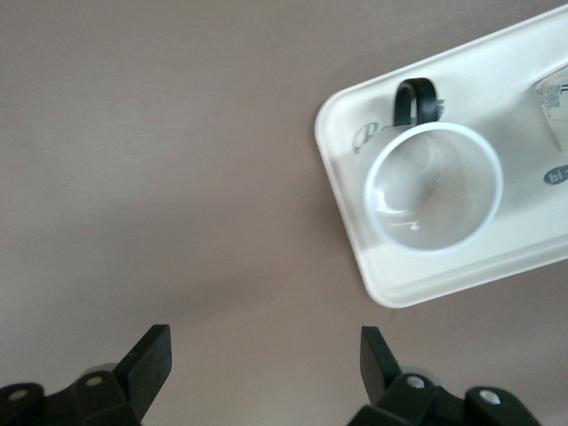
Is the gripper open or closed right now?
It's open, with the two fingers well apart.
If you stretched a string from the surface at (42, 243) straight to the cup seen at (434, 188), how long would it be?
~15.6 inches.
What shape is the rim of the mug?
Round
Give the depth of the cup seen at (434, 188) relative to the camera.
~12.7 inches.
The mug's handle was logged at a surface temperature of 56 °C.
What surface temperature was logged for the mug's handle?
56 °C
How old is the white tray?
Can't tell the tray's age from a photo.
